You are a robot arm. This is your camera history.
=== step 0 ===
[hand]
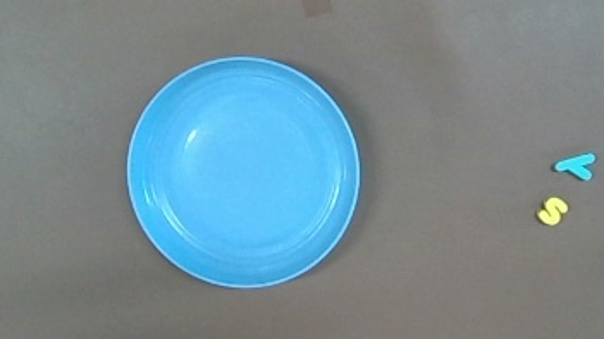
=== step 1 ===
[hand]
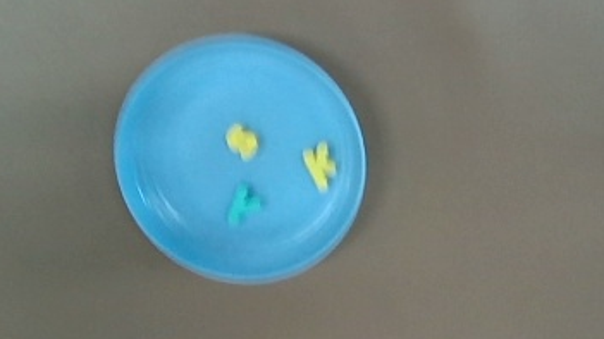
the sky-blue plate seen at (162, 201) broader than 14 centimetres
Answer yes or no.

yes

